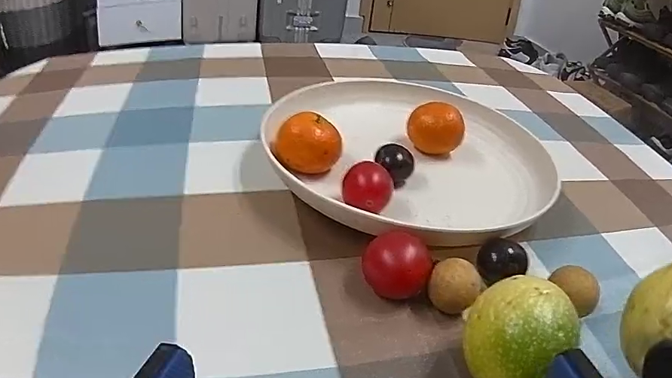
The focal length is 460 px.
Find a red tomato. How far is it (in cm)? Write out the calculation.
Position in the image: (396, 262)
Edges: (363, 255), (428, 276)
Span in pixels = sqrt((428 - 363)^2 + (276 - 255)^2) = 68 px
Physical span: about 3.8 cm
Distance from the camera = focal length * physical span / span in pixels = 460 * 3.8 / 68 = 25.7 cm
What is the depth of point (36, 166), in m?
0.311
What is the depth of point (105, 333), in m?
0.211
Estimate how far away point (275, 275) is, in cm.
27.0
